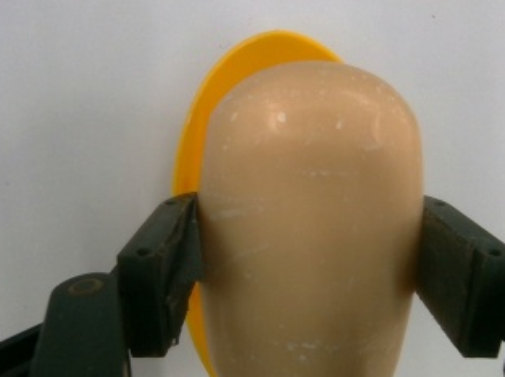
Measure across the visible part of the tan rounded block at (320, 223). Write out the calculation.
True size ≈ 5.2 cm
Opposite edges: (200, 223), (420, 223)
Size in the image = 420 − 200 = 220 px
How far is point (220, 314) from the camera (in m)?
0.085
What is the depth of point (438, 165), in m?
0.187
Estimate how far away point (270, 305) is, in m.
0.078
